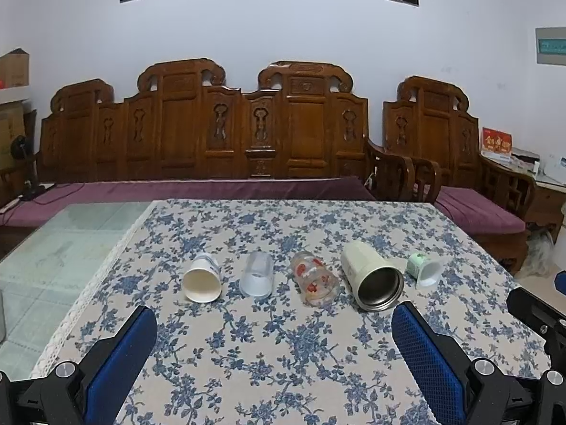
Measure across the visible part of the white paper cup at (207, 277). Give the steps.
Real span ≈ 6.8 cm
Endpoints: (182, 277), (221, 277)
Span in the image = 221 - 182 = 39 px
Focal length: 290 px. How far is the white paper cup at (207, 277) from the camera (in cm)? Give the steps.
Distance = focal length · real span / span in the image = 290 · 6.8 / 39 = 50.6 cm
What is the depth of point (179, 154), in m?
1.543
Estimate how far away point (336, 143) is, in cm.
154.8
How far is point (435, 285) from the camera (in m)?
0.548
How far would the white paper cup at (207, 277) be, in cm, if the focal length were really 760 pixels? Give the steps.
Distance = focal length · real span / span in the image = 760 · 6.8 / 39 = 132.5 cm
